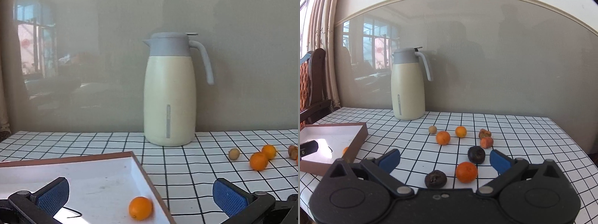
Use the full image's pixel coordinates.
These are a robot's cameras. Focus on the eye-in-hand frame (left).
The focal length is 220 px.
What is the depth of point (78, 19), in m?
0.58
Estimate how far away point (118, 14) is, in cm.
57.2
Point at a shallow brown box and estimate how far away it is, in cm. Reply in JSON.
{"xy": [159, 203], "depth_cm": 25.6}
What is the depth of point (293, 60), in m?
0.56
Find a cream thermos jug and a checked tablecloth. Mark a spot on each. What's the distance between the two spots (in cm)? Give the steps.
Cream thermos jug: pixel (170, 90), depth: about 48.7 cm
Checked tablecloth: pixel (200, 159), depth: about 45.7 cm
Gap across the image: about 16.4 cm
Depth gap = 48.7 - 45.7 = 3.0 cm
Straight-line distance = sqrt(gap across the image^2 + depth gap^2) = sqrt(16.4^2 + 3.0^2) = 16.7 cm
